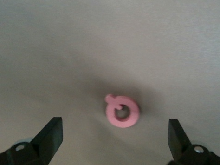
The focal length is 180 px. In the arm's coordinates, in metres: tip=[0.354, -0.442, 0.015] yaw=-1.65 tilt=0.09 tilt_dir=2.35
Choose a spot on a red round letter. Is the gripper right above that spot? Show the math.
Red round letter: at (122, 111)
Going straight down, the gripper lands at: (118, 117)
Offset right in the image ≈ 0.004 m
Offset up in the image ≈ 0.004 m
Image right, in the arm's axes = (cos(yaw), sin(yaw)) = (cos(-1.65), sin(-1.65)) = (-0.079, -0.997)
Image up, in the arm's axes = (-sin(yaw), cos(yaw)) = (0.997, -0.079)
Move = offset right * image right + offset up * image up = 0.004 * (-0.079, -0.997) + 0.004 * (0.997, -0.079) = (0.004, -0.004) m
New position = tip + move = (0.354, -0.442) + (0.004, -0.004) = (0.358, -0.446) m
Distance to move = sqrt(0.004^2 + (-0.004)^2) = 0.006 m
Lined up (within 0.02 m)? 0.006 < 0.02, so yes
